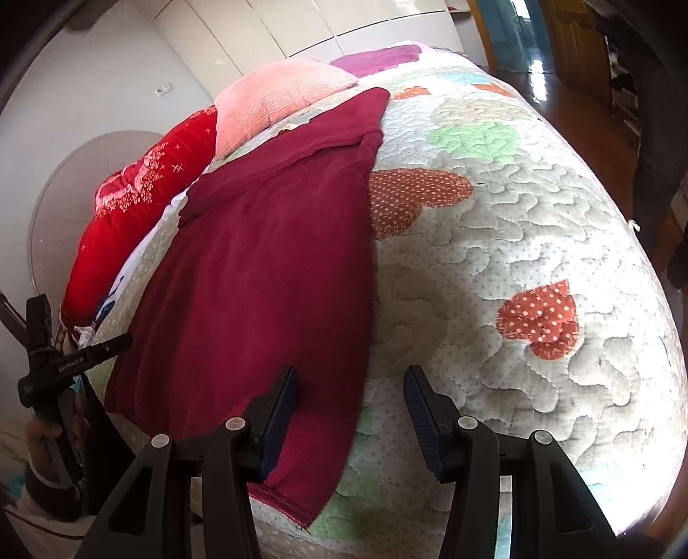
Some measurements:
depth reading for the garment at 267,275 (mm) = 182
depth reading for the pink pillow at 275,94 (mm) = 488
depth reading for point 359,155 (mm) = 232
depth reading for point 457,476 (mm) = 62
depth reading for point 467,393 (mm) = 105
